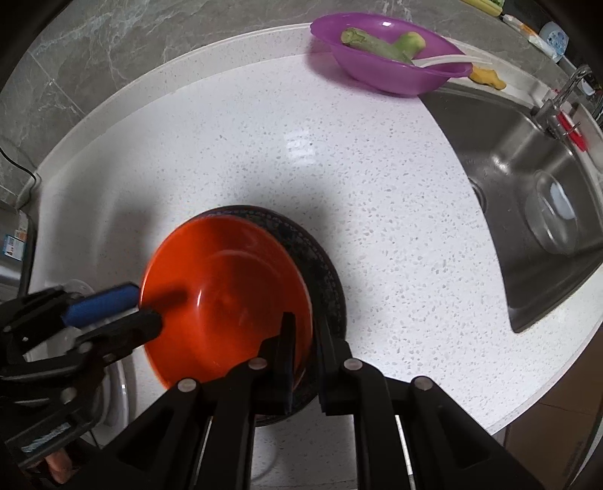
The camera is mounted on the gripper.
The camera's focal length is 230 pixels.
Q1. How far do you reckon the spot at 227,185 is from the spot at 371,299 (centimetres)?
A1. Around 16.2 cm.

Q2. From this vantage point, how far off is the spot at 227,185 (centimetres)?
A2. Around 20.0 cm.

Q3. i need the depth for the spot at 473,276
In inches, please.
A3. Around 6.3 in.

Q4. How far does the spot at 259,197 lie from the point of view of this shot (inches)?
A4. Around 7.6 in.

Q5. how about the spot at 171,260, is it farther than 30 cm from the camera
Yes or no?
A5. No.

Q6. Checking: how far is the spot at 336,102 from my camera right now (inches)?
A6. Around 8.5 in.

